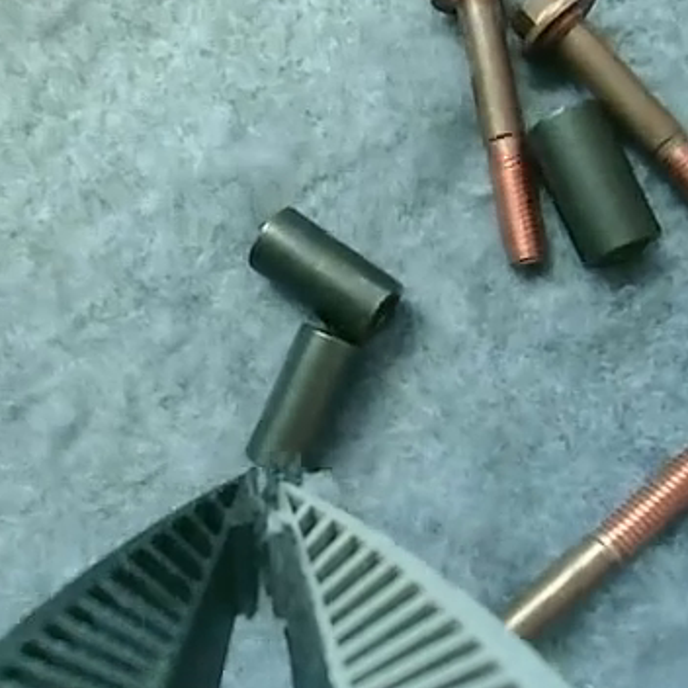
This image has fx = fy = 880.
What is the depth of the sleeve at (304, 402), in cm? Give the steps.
True span ≈ 1.5 cm
Edge pixels: (273, 389), (334, 415)
Apparent span = √((334 − 273)² + (415 − 389)²) = 66 px
Depth = focal length × true span / apparent span = 880 × 1.5 / 66 = 20.0 cm
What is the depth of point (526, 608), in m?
0.191
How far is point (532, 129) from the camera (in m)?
0.196
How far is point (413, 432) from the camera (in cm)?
20.9
